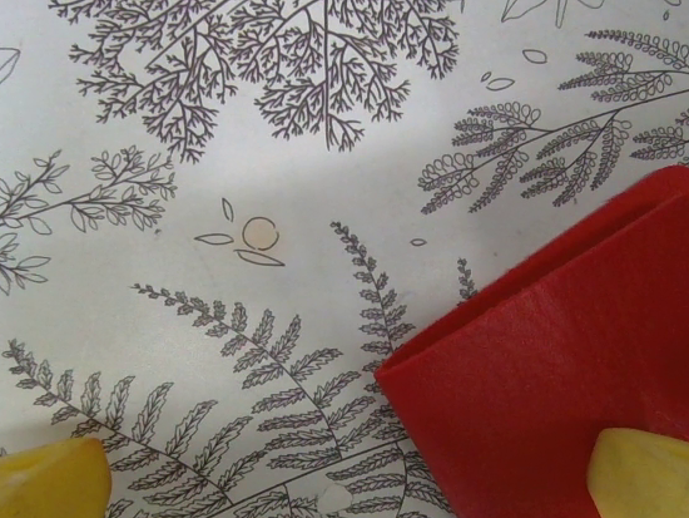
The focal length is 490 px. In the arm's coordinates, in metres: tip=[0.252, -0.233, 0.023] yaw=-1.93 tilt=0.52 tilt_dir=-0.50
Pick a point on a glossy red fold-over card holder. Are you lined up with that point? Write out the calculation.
Glossy red fold-over card holder: pixel (608, 331)
Going straight down, the gripper lands at: (346, 444)
Gap right in the image ≈ 0.049 m
Gap up in the image ≈ 0.024 m
Image right, in the arm's axes = (cos(yaw), sin(yaw)) = (cos(-1.93), sin(-1.93)) = (-0.352, -0.936)
Image up, in the arm's axes = (-sin(yaw), cos(yaw)) = (0.936, -0.352)
Move = gap right × image right + gap up × image up = 0.049 × (-0.352, -0.936) + 0.024 × (0.936, -0.352) = (0.005, -0.054) m
Goal = tip + move = (0.252, -0.233) + (0.005, -0.054) = (0.257, -0.287) m
Distance to move = √(0.005² + (-0.054)²) = 0.054 m
Lined up (within 0.02 m)? 0.054 ≥ 0.02, so no
